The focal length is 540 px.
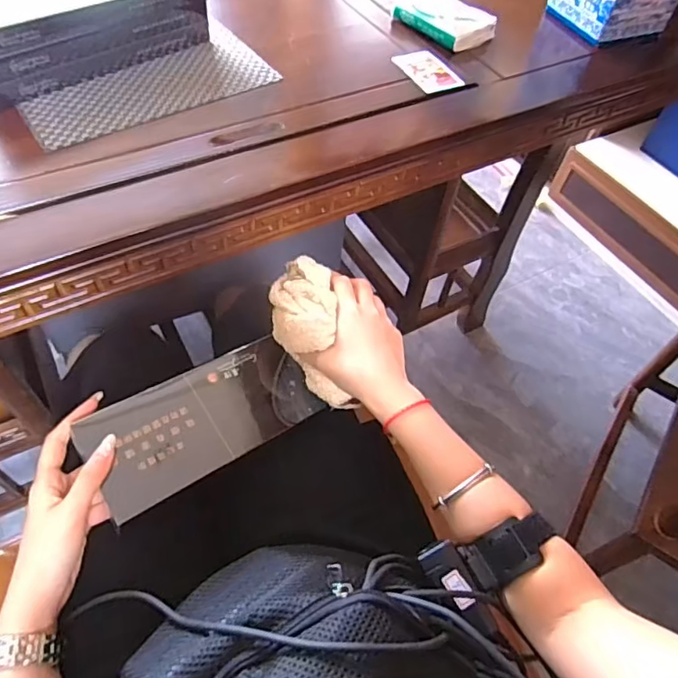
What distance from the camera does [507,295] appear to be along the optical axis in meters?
1.417

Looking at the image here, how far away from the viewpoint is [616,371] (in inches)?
51.58

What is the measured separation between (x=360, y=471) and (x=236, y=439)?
156mm

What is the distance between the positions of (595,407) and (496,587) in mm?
966

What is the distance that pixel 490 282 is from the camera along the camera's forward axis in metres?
1.181

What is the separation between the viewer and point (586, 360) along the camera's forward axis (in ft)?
4.351

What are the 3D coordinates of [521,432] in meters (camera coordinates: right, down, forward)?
(0.393, 0.197, 1.195)

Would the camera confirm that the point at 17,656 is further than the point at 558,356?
No

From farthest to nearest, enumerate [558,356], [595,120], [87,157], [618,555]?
1. [558,356]
2. [595,120]
3. [618,555]
4. [87,157]

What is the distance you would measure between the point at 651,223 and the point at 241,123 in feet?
3.920

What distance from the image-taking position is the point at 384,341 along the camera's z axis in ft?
1.639

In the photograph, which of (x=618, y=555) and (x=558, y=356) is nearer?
(x=618, y=555)

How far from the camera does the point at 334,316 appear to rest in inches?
19.90

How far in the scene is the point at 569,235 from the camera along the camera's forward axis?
5.169 ft

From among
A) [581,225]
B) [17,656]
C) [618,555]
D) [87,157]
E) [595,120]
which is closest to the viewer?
[17,656]

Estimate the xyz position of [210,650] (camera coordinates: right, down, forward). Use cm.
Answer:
(-8.2, 19.6, 35.9)

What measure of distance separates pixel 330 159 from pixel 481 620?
17.49 inches

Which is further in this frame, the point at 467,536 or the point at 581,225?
the point at 581,225

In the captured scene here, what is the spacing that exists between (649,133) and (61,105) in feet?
4.920

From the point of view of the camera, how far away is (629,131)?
59.25 inches

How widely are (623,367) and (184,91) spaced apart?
117.5 centimetres

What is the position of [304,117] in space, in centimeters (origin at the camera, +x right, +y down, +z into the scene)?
(-3.9, -25.3, 59.2)

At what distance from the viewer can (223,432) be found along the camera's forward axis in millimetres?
486
